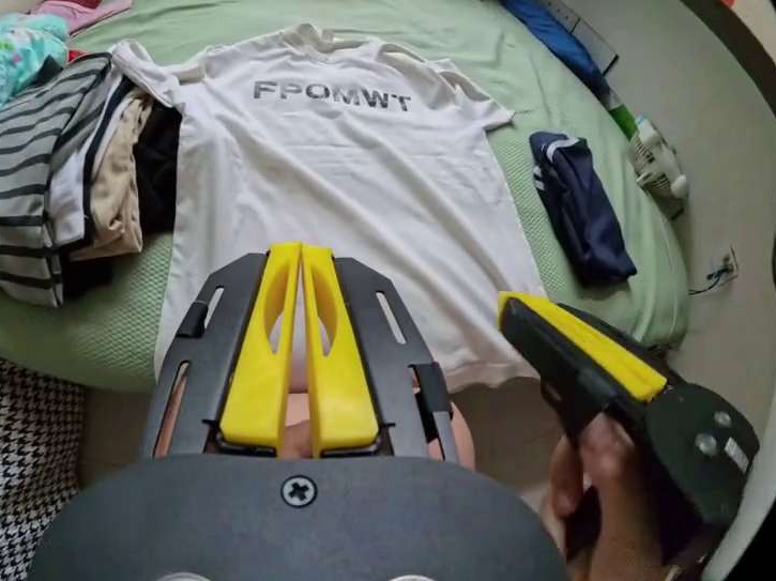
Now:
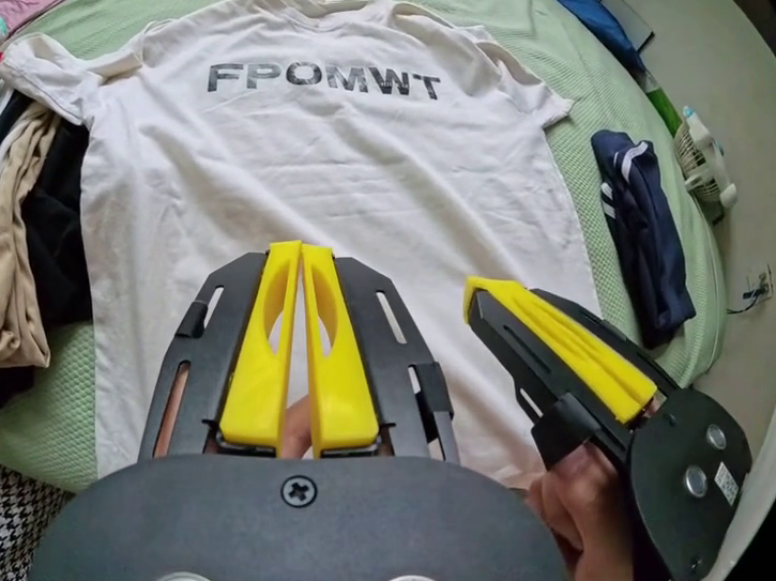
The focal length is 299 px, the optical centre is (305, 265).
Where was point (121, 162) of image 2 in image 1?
[207, 130]
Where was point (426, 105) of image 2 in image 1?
[399, 114]
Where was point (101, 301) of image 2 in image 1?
[183, 214]
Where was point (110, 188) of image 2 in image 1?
[201, 144]
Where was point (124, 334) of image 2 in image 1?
[199, 235]
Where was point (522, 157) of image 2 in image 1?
[465, 147]
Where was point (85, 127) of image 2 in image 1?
[175, 109]
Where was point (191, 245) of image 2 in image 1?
[246, 186]
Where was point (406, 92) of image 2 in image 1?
[385, 106]
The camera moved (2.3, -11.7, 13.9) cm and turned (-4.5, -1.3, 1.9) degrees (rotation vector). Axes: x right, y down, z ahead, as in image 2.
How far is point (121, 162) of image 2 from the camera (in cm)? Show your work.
In image 1: (207, 130)
Lens distortion: too large to triangulate
Depth by eye ≈ 20.8 cm
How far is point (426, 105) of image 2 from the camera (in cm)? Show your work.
In image 1: (399, 114)
Lens distortion: too large to triangulate
Depth by eye ≈ 30.3 cm
